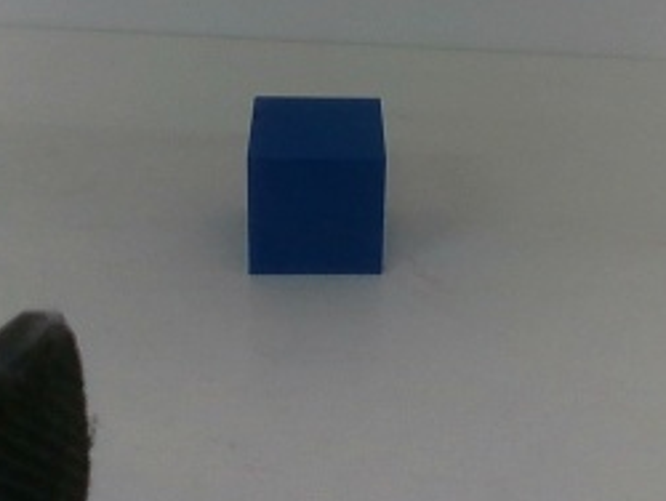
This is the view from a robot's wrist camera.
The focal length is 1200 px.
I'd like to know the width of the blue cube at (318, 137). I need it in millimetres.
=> 49 millimetres
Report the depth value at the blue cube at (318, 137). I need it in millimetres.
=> 444 millimetres
